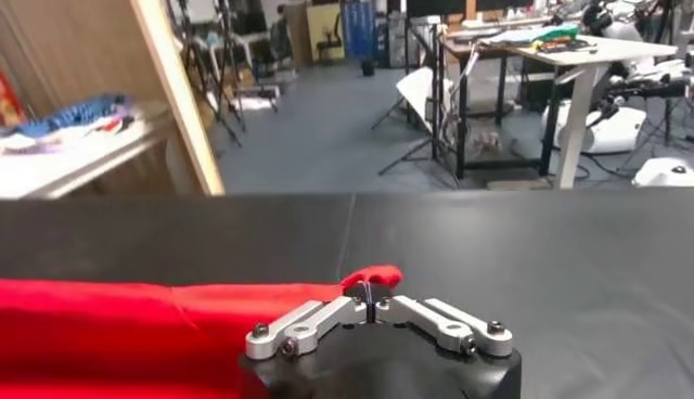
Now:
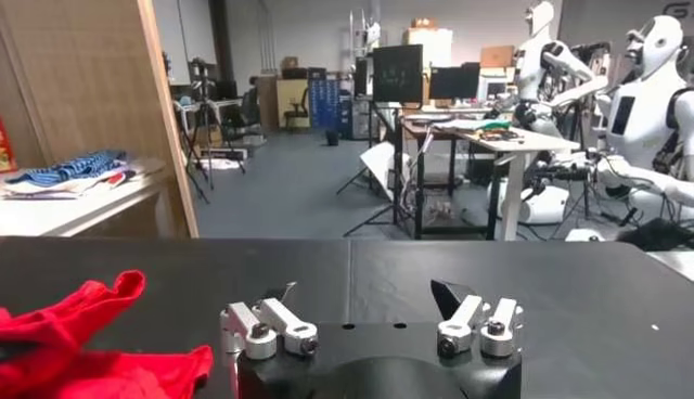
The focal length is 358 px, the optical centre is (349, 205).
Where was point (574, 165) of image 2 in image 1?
[666, 76]
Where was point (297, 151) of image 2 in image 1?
[331, 84]
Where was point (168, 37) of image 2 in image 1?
out of view
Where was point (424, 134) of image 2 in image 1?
[468, 53]
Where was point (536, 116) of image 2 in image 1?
[612, 18]
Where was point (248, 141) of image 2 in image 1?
[280, 77]
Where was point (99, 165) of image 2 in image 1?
[92, 112]
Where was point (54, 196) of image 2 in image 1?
[47, 150]
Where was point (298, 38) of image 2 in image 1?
out of view
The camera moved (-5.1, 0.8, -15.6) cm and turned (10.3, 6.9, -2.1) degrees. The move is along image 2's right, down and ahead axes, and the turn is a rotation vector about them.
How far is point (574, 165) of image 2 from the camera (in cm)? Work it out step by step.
Same point in image 1: (666, 76)
Lens distortion: small
Without the rotation = (666, 76) rotated by (-10.3, -6.9, 2.1) degrees = (588, 162)
Shift in x = 588 - 574 = 14 px
Pixels from centre = 588 - 349 = 239 px
Depth = (focal length · move right - pixels from centre · move ahead) / shift = (358 · (-5.1) - 239 · (-15.6)) / 14 = (-1825.8 - (-3728.4)) / 14 = 1902.6 / 14 = 135.9 cm
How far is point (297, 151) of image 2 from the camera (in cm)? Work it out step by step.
Same point in image 1: (331, 84)
Lens distortion: small
Without the rotation = (331, 84) rotated by (-10.3, -6.9, 2.1) degrees = (292, 150)
Shift in x = 292 - 297 = -5 px, too small to triangulate
Depth ≈ 557.1 cm
